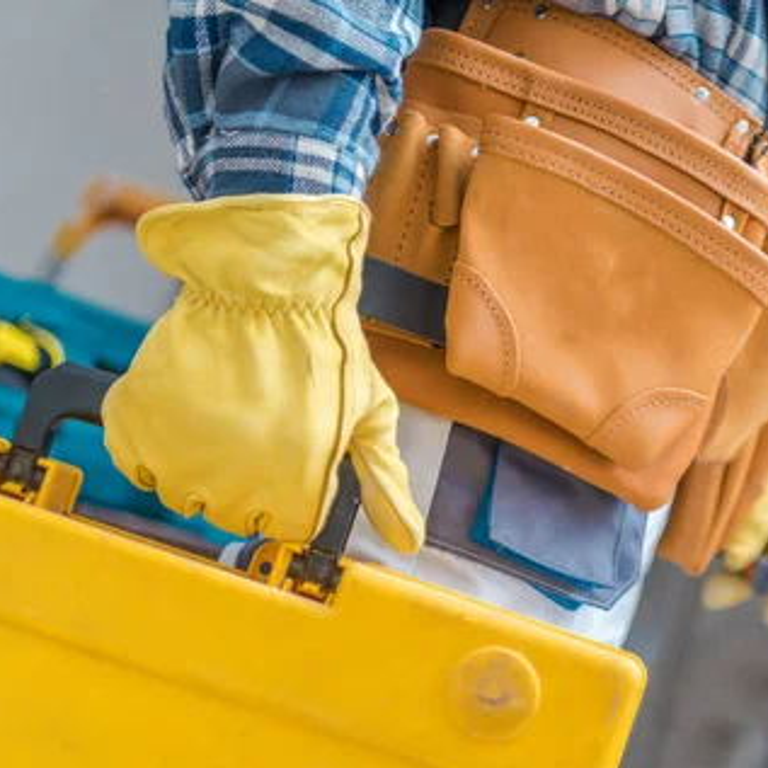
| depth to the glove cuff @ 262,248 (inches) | 41.1 |
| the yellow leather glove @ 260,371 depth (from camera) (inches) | 41.0 |
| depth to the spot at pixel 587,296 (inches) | 47.1 |
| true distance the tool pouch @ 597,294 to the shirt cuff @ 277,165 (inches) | 8.2 |
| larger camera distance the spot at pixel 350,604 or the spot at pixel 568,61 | spot at pixel 568,61 |
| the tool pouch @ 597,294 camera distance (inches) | 47.1 |
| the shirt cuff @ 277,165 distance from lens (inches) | 42.7 |
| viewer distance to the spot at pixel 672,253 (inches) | 46.9 |
